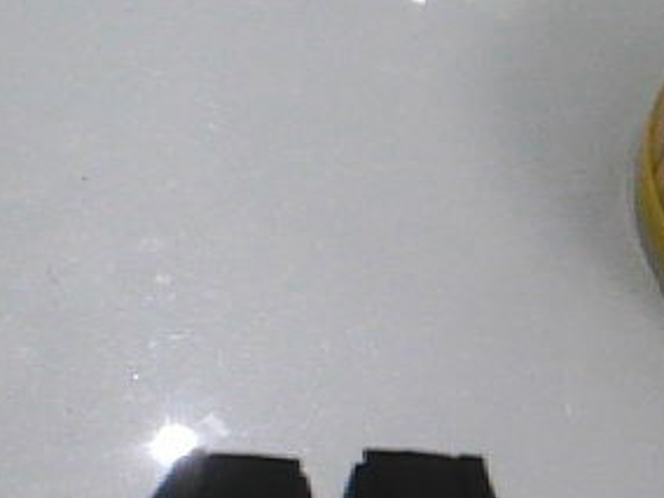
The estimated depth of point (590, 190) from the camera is 0.423 m.
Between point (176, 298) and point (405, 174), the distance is 0.101 m.
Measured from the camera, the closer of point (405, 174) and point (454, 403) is point (454, 403).
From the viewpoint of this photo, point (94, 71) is 0.443 m away.
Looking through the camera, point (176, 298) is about 0.373 m away.
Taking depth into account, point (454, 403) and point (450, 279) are 0.051 m apart.
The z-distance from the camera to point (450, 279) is 0.389 m.
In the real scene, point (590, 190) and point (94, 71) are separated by 0.193 m, point to point.
